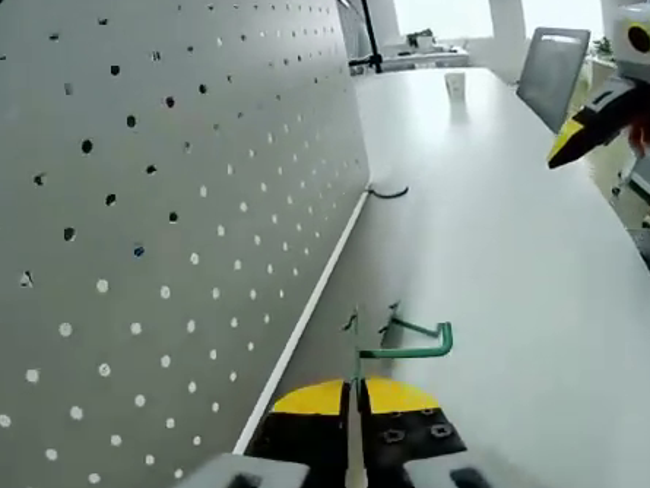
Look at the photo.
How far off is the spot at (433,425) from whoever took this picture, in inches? Around 2.7 inches.
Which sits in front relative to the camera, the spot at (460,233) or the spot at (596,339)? The spot at (596,339).
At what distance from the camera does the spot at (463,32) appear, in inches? Around 156.6 inches.
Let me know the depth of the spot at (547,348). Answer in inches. Around 7.2 inches.
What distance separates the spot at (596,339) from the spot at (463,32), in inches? Around 224.3 inches.
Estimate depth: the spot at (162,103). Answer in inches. Around 4.9 inches.
